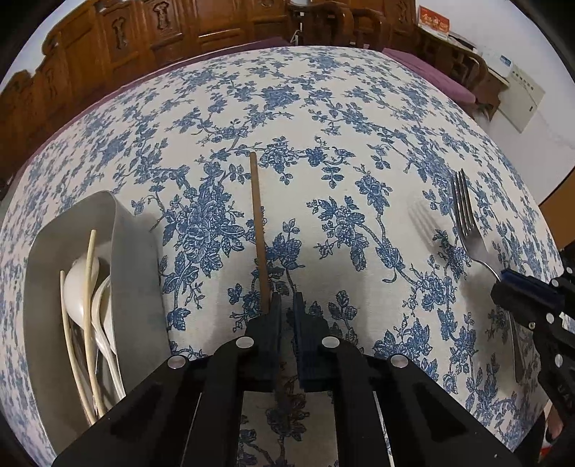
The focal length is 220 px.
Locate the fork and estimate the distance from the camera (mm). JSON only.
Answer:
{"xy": [467, 219], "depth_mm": 99}

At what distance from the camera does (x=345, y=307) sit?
129 millimetres

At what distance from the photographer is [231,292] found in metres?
0.133

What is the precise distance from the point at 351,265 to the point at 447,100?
428 mm

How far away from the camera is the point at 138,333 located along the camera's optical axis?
88 mm

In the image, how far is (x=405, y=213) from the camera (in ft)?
0.519

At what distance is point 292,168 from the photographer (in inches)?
6.94

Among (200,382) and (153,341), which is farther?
(153,341)

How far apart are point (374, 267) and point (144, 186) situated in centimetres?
20.7

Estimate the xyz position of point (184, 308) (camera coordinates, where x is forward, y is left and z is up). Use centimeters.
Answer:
(12.8, 6.7, -4.1)

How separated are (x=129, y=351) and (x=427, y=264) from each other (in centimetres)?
19.2

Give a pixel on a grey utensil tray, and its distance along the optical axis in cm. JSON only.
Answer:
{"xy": [133, 273], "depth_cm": 10.2}

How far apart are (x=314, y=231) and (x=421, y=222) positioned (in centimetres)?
9.0

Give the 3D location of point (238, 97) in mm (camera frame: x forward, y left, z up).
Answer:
(235, 63, 189)

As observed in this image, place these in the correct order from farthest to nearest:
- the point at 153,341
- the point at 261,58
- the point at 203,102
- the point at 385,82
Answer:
the point at 261,58 > the point at 385,82 > the point at 203,102 > the point at 153,341

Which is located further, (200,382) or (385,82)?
(385,82)

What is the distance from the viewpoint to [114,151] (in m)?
0.204

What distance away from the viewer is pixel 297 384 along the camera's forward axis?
0.109m

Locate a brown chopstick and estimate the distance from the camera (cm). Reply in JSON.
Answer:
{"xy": [258, 230], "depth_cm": 15.2}

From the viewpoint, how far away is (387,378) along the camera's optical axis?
0.197ft
